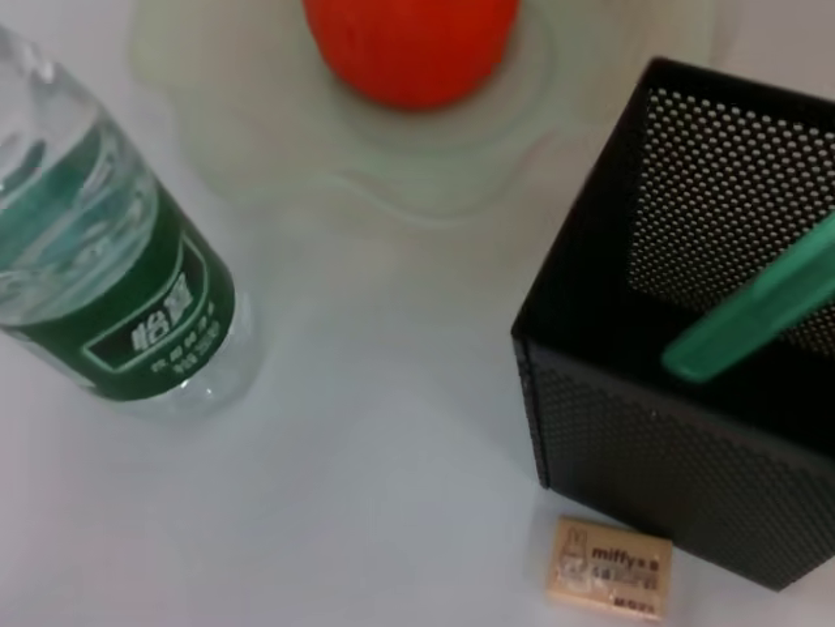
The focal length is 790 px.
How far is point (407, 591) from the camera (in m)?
0.234
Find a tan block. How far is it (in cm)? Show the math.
Position in the image: (612, 568)
Endpoints: (552, 555), (669, 582)
Size in the image = √((669 - 552)² + (582 - 555)²) = 120 px
Real size ≈ 3.1 cm
Distance from the camera = focal length · real size / size in the image = 790 · 3.1 / 120 = 20.4 cm
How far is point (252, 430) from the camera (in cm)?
26.7
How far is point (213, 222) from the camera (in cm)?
31.2
